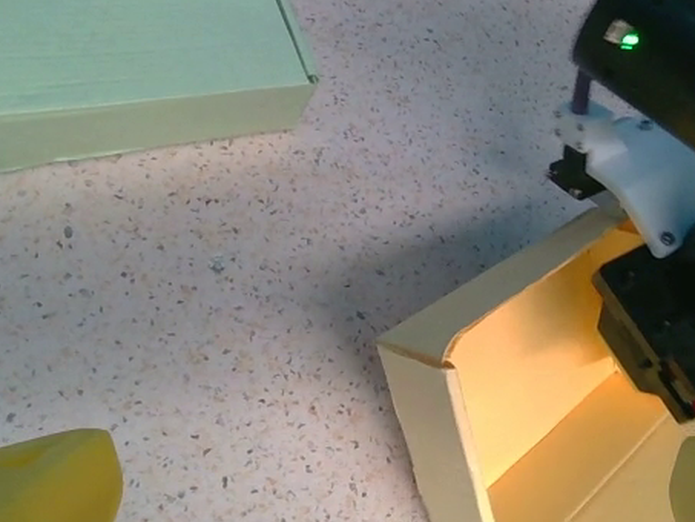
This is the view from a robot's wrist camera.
which is nearer, the spot at (229, 294) or the spot at (477, 223)
Tell me briefly. The spot at (229, 294) is in front.
Can you tell me whether the spot at (158, 507) or the spot at (531, 211) is closer to the camera? Tell me briefly. I'd say the spot at (158, 507).
I'm wondering how far the spot at (531, 211) is from the spot at (158, 507). I need it in cm. Tell me briefly. 25.7 cm
Is the gap between the camera and the spot at (640, 404) smaller than 55 cm? (Y/N) Y
So how far away from us is the spot at (180, 360) in this picture (cm)? Tell me briefly. It's 26.0 cm away.
Report the depth value at the spot at (25, 335). I need it in cm. Tell me briefly. That's 24.3 cm.
how far the spot at (229, 294) from the spot at (477, 223)
I need it in cm. Tell me briefly. Looks like 15.0 cm.
